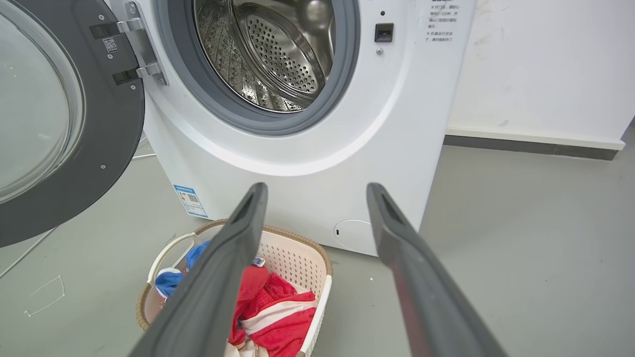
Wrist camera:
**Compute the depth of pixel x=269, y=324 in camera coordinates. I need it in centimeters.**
~46.1 centimeters

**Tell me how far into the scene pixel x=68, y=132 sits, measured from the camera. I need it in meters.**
~0.380 meters

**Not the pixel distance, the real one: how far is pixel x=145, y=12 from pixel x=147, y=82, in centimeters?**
~12.2 centimeters

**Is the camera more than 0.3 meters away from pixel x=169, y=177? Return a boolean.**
True

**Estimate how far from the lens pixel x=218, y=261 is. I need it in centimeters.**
~7.6 centimeters

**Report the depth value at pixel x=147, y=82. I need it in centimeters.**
~47.2 centimeters

